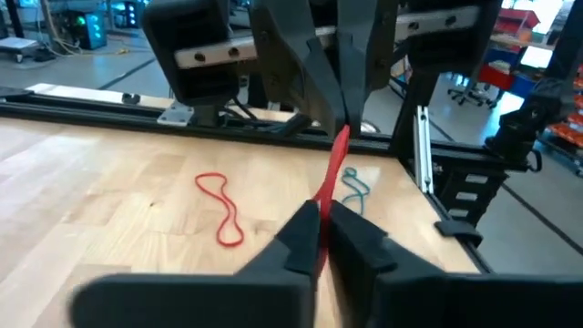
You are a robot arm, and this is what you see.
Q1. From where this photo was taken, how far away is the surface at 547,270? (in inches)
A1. 60.5 inches

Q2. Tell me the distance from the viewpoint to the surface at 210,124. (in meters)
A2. 0.519 meters

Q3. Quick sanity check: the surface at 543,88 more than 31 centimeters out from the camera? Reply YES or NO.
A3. YES

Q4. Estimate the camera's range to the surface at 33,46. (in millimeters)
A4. 3228 millimeters

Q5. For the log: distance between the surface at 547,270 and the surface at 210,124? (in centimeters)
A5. 190.0 centimeters

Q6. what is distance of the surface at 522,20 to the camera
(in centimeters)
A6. 370.8 centimeters

